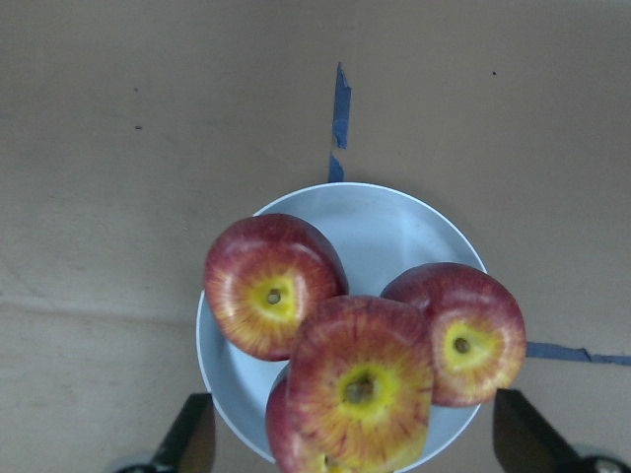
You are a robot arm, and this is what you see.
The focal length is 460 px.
The z-distance from the camera to point 240,226 is 23.3 centimeters.
The z-distance from the camera to point 298,426 is 17.0 centimeters.
The z-distance from the camera to point 421,56 is 28.4 centimeters.
The z-distance from the camera to point 313,398 is 16.5 centimeters.
The z-distance from the camera to point 192,440 is 12.3 centimeters.
